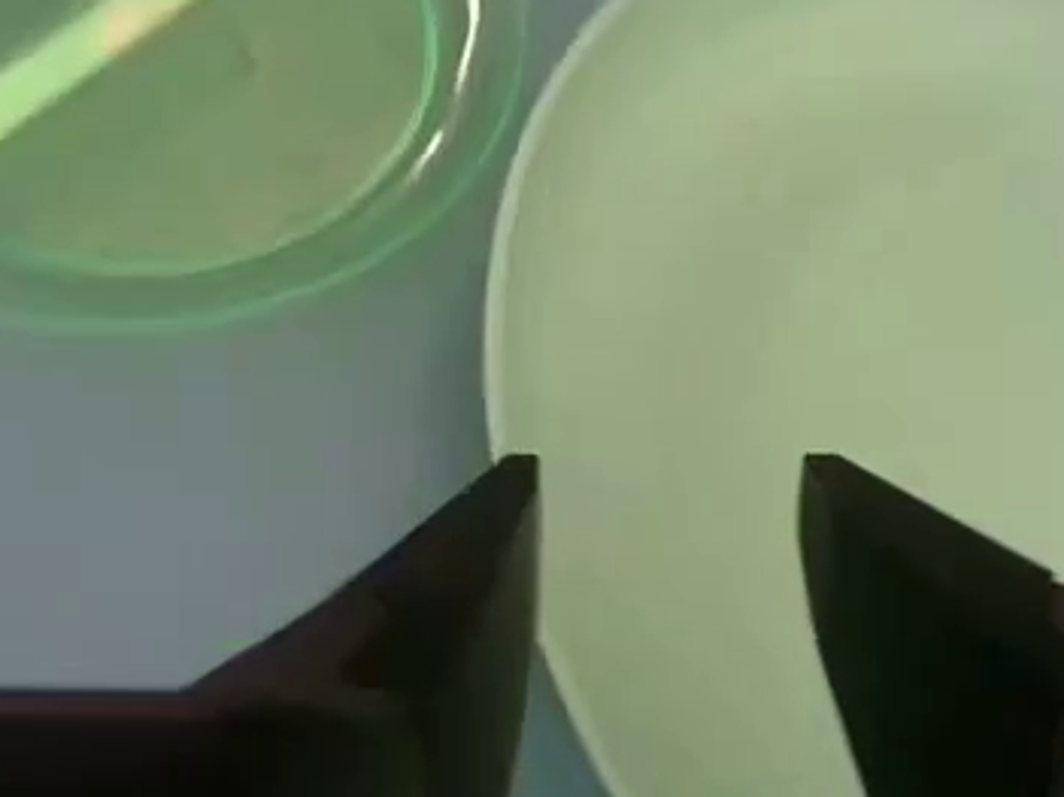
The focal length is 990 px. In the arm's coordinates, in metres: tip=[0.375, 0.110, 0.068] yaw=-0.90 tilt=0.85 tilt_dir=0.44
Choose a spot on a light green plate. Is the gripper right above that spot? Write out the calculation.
Light green plate: at (974, 216)
Spot straight below the gripper: (554, 592)
Error right in the picture: about 0.098 m
Error up in the picture: about 0.090 m
Picture right, in the arm's axes = (cos(yaw), sin(yaw)) = (cos(-0.90), sin(-0.90)) = (0.622, -0.783)
Picture up, in the arm's axes = (-sin(yaw), cos(yaw)) = (0.783, 0.622)
Move = error right * picture right + error up * picture up = 0.098 * (0.622, -0.783) + 0.090 * (0.783, 0.622) = (0.131, -0.021) m
New position = tip + move = (0.375, 0.110) + (0.131, -0.021) = (0.506, 0.089) m
Distance to move = sqrt(0.131^2 + (-0.021)^2) = 0.133 m
Lined up (within 0.02 m)? 0.133 >= 0.02, so no
